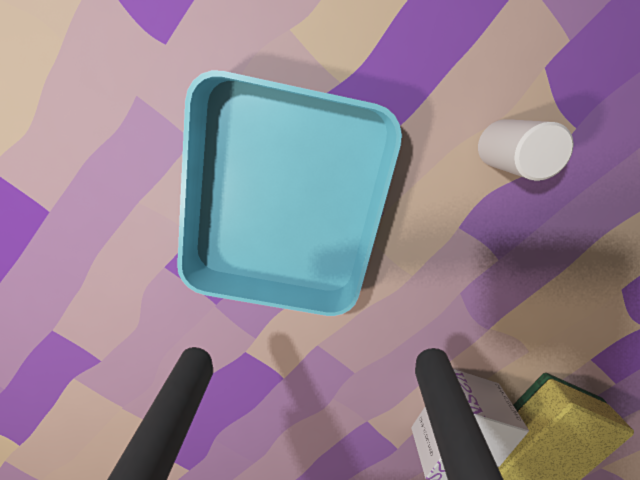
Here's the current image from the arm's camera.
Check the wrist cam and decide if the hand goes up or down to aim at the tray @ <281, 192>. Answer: up
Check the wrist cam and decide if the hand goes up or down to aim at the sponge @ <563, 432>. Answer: down
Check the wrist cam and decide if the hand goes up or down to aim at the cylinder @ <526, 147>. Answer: up
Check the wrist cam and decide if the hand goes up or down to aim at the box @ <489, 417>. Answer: down
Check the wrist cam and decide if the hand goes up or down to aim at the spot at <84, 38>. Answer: up
